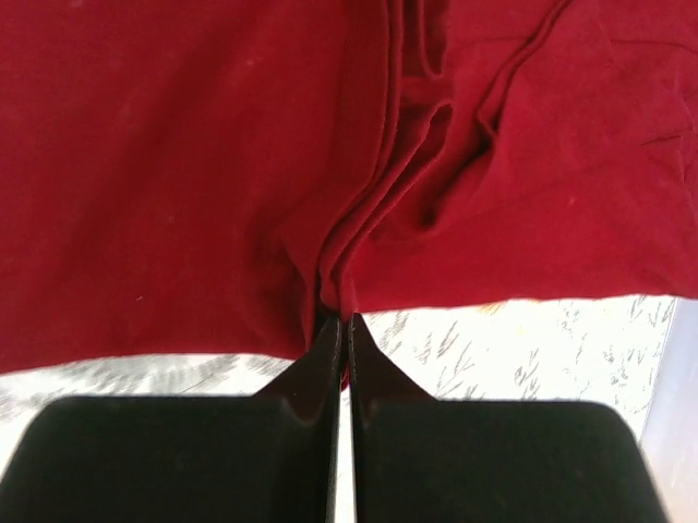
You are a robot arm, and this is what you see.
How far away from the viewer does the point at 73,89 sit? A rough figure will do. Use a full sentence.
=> From where the picture was taken, the point at 73,89 is about 153 millimetres away.
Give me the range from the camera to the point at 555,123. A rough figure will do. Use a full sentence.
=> The distance between the camera and the point at 555,123 comes out to 230 millimetres.
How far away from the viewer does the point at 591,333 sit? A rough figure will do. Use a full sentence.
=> The point at 591,333 lies at roughly 302 millimetres from the camera.
